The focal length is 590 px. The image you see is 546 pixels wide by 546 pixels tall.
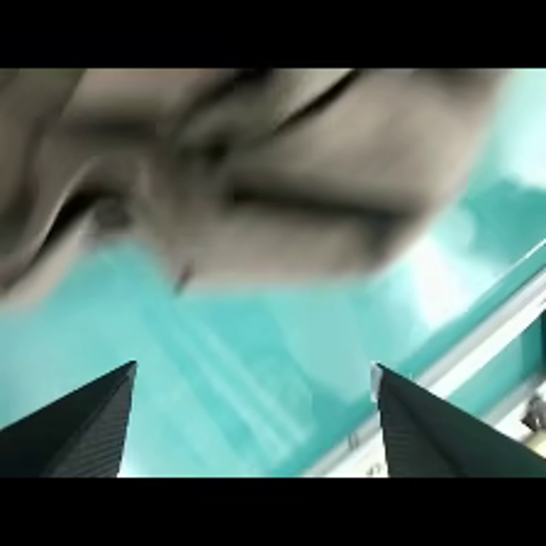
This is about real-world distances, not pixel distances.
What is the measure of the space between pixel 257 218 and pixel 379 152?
0.09 meters

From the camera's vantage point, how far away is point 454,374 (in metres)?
0.49

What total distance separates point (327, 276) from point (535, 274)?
23.5cm

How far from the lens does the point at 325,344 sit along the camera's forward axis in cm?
39.9

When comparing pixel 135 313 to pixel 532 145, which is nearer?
pixel 135 313

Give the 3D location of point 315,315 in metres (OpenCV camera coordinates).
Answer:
(0.040, 0.021, 0.379)

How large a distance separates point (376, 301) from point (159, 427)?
16.9cm

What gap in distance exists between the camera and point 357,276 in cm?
38.4

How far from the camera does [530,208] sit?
45.4 cm

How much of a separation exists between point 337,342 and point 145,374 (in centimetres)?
14.2

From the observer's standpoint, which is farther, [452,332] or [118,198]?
[452,332]

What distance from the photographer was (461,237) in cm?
42.5

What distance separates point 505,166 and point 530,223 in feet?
0.23

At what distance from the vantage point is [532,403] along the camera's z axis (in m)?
0.60

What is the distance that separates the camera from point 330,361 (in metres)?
0.41

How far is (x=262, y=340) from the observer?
0.36 meters

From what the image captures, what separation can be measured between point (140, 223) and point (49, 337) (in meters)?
0.07

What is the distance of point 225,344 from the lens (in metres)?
0.35

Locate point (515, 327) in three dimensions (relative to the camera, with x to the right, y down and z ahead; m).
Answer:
(0.230, 0.040, 0.517)

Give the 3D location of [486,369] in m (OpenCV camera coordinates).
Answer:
(0.207, 0.078, 0.524)

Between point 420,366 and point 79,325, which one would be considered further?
point 420,366
